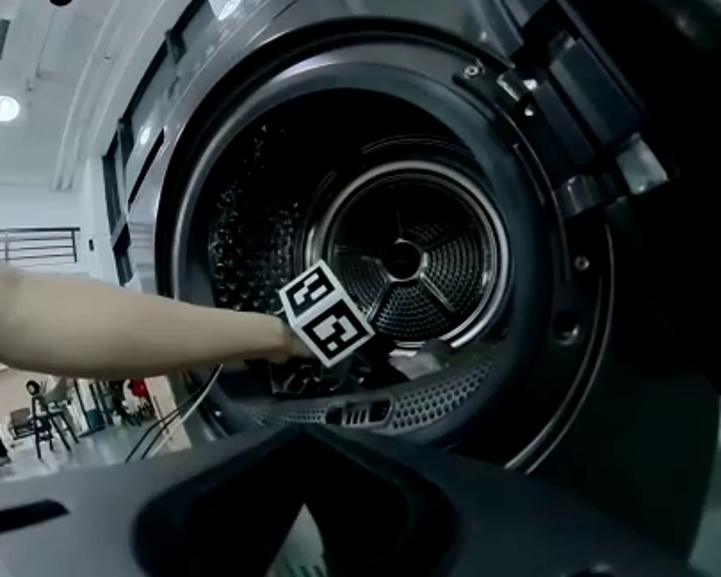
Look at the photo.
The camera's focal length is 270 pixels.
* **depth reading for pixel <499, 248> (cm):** 55.3
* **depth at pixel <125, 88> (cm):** 234.7
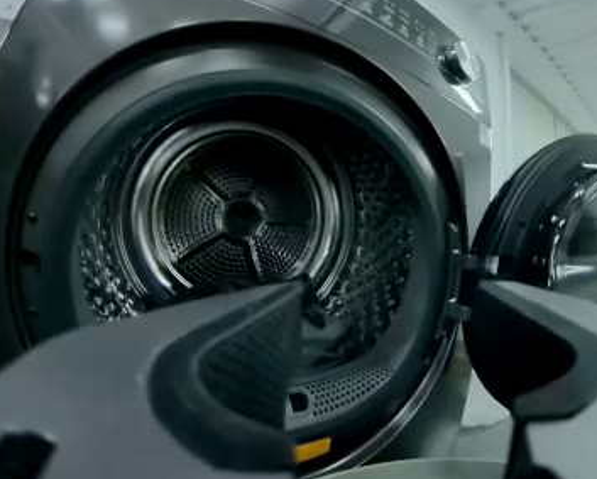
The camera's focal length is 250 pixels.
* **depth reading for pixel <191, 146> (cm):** 59.7
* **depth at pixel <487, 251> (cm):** 25.3
